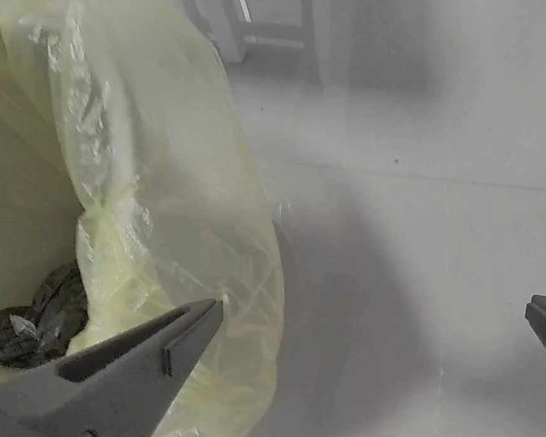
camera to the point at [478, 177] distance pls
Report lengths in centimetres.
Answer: 31.4
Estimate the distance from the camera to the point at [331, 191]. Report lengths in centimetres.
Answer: 34.2
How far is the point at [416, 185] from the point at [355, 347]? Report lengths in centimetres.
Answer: 17.7
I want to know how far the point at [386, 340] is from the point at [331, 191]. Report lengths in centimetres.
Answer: 16.1
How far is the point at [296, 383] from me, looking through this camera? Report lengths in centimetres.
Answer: 31.5
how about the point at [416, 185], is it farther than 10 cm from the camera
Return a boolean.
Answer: True
